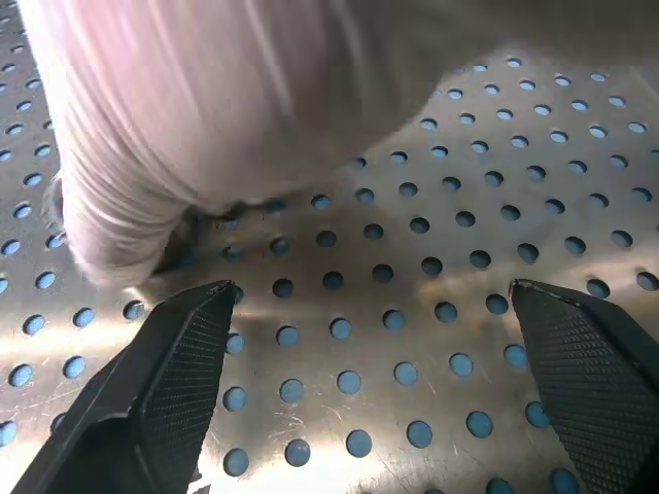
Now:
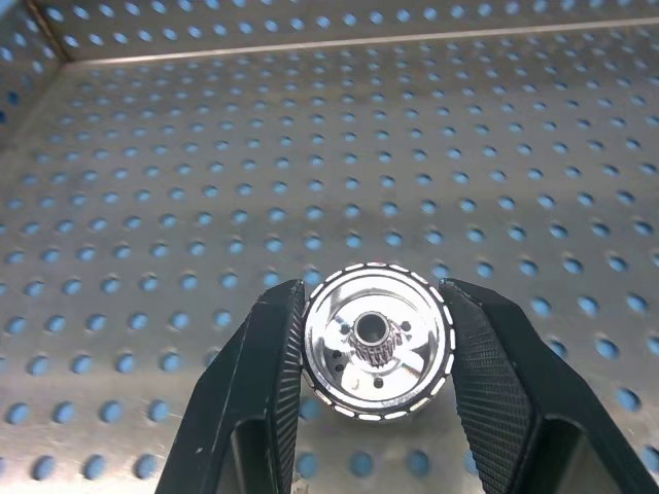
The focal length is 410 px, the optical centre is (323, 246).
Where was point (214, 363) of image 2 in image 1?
on the gripper
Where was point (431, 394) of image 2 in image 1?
moved
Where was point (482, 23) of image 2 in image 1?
out of view
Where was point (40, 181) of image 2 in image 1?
out of view
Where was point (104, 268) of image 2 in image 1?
out of view
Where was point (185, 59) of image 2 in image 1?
out of view
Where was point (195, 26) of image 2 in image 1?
out of view
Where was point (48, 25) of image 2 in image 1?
out of view
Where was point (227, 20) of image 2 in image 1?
out of view
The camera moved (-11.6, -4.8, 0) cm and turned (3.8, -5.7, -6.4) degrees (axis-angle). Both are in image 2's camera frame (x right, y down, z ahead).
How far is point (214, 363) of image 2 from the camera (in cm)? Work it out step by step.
Match in image 1: it moves with the camera, so can't triangulate
Depth ≈ 6.9 cm
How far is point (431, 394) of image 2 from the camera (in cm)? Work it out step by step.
Match in image 1: it moved, so can't triangulate
Depth ≈ 8.7 cm
